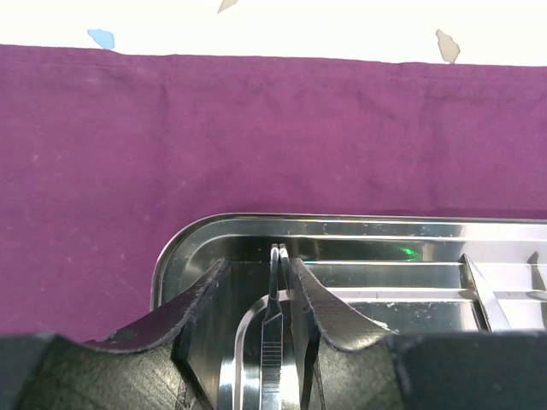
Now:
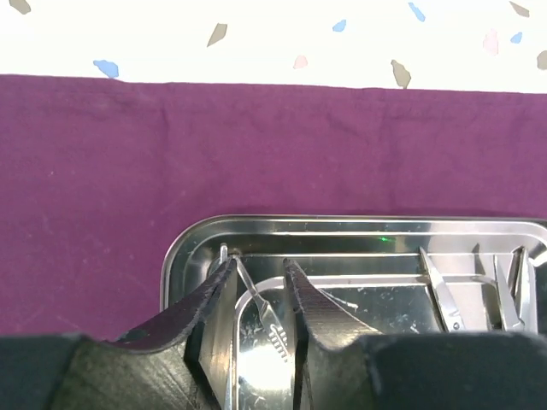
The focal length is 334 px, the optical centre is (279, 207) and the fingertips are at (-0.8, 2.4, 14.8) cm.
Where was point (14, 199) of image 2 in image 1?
out of view
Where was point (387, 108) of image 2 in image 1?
[430, 87]
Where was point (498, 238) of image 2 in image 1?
out of view
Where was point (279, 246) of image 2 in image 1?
[292, 252]
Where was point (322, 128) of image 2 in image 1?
[351, 110]
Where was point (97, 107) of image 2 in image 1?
[88, 82]
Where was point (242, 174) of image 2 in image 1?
[253, 163]
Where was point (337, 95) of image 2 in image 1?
[369, 70]
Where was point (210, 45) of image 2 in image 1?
[220, 12]
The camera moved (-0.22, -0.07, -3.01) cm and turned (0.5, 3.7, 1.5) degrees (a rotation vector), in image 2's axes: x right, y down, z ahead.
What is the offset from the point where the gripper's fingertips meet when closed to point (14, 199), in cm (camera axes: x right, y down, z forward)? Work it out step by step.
Match in image 1: out of view, so can't triangulate
Depth by eye ≈ 17.2 cm
Right of the camera ≈ -13.8 cm
Down from the camera ≈ -0.4 cm
Offset = (right, down, depth) - fingertips = (-13.8, -0.4, 17.2) - (-0.8, 2.4, 14.8) = (-13.0, -2.8, 2.4) cm
Between the fingers? no
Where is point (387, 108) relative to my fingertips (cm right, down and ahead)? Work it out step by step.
Match in image 1: (430, 87)
Lens distortion: small
Corrected for the turn = (430, 87) rotated by (-0.5, -3.7, -1.5) degrees = (401, 90)
Parallax in y = 90 - 108 = -18 px
Pixels from centre = 90 - 207 = -117 px
Depth = (focal length * move down - pixels from centre * move ahead) / parallax = (334 * (-0.07) - (-117) * (-3.01)) / (-18) = (-23.38 - 352.17) / (-18) = -375.55 / (-18) = 20.9 cm
Right of the camera = (x - centre x) * depth / focal length = (387 - 279) * 20.9 / 334 = 6.8 cm
Down from the camera = (y - centre y) * depth / focal length = (108 - 207) * 20.9 / 334 = -6.2 cm
Offset = (right, down, depth) - fingertips = (6.8, -6.2, 20.9) - (-0.8, 2.4, 14.8) = (7.6, -8.6, 6.1) cm
Between the fingers? no
